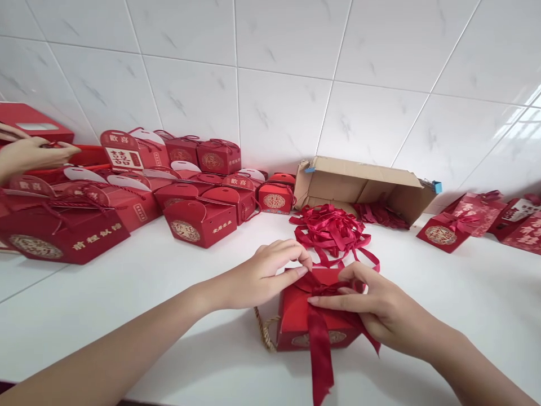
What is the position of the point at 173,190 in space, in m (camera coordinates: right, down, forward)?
(-0.216, -0.039, 0.466)

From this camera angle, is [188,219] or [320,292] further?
[188,219]

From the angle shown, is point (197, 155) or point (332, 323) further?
point (197, 155)

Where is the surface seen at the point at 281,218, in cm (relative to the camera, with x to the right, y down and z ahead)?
(3.5, 5.8, 51.5)

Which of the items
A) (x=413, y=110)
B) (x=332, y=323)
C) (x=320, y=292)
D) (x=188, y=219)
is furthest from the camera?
(x=413, y=110)

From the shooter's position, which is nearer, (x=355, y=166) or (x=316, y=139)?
(x=355, y=166)

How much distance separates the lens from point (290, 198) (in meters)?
0.500

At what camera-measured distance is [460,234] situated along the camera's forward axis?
1.135ft

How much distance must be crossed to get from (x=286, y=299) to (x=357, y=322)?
0.080 meters

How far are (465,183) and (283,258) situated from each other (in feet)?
2.337

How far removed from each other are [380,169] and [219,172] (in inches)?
19.13

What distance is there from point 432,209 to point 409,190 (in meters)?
0.249

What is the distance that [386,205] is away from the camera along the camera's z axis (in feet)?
1.803

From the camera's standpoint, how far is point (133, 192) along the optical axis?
43.1 centimetres

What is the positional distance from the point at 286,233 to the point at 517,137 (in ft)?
2.428

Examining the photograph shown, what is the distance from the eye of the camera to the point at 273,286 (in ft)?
0.601

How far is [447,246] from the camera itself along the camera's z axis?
0.383m

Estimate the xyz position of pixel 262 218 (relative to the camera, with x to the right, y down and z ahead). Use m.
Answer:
(-0.019, 0.058, 0.509)

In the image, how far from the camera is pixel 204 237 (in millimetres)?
377

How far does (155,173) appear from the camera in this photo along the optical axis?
1.764 ft

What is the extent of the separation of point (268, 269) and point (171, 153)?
1.894 ft

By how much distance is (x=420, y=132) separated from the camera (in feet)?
1.430

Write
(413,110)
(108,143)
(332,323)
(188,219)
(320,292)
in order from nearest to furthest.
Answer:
(332,323), (320,292), (188,219), (413,110), (108,143)
